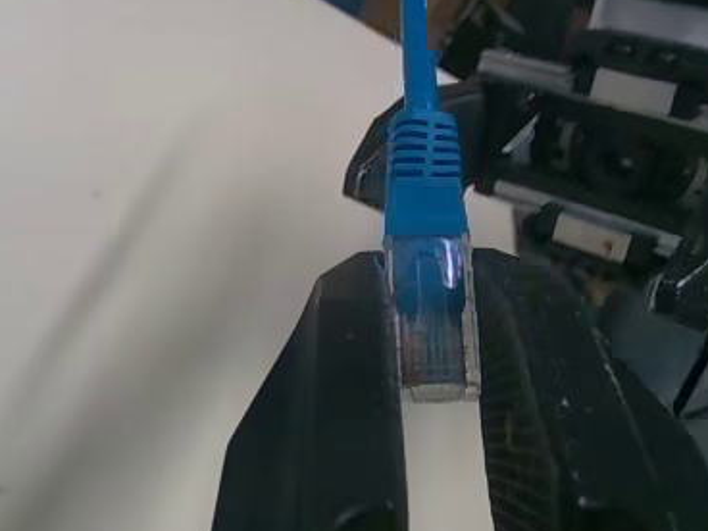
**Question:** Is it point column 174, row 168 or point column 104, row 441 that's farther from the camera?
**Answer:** point column 174, row 168

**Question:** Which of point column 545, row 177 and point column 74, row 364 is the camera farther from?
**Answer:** point column 74, row 364

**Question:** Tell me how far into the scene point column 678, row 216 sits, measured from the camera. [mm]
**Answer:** 178

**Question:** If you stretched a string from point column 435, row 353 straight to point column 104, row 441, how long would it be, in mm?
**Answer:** 152

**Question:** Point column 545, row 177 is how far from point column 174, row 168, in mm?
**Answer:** 182

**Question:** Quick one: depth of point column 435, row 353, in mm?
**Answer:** 91

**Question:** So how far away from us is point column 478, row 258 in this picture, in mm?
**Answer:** 97

